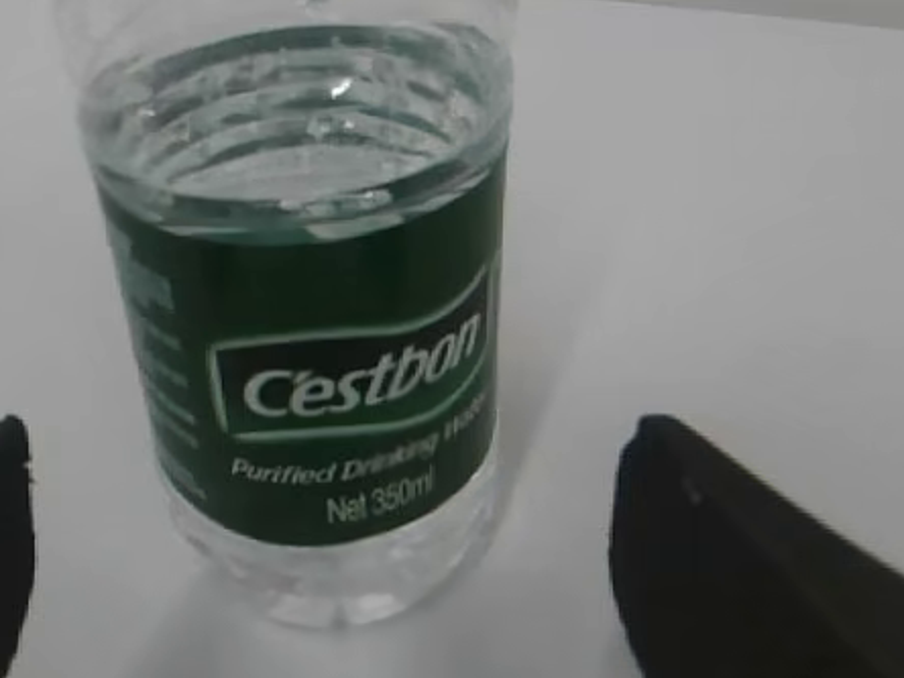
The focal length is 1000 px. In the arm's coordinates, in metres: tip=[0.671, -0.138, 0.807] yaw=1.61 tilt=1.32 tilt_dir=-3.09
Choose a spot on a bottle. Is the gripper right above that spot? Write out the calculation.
Bottle: pixel (300, 302)
Spot straight below the gripper: (331, 675)
Error right in the image ≈ -0.001 m
Error up in the image ≈ 0.012 m
Image right, in the arm's axes = (cos(yaw), sin(yaw)) = (cos(1.61), sin(1.61)) = (-0.039, 0.999)
Image up, in the arm's axes = (-sin(yaw), cos(yaw)) = (-0.999, -0.039)
Move = error right * image right + error up * image up = -0.001 * (-0.039, 0.999) + 0.012 * (-0.999, -0.039) = (-0.012, -0.001) m
Goal = tip + move = (0.671, -0.138) + (-0.012, -0.001) = (0.659, -0.139) m
Length of the move = sqrt((-0.012)^2 + (-0.001)^2) = 0.012 m
Lined up (within 0.02 m)? 0.012 < 0.02, so yes
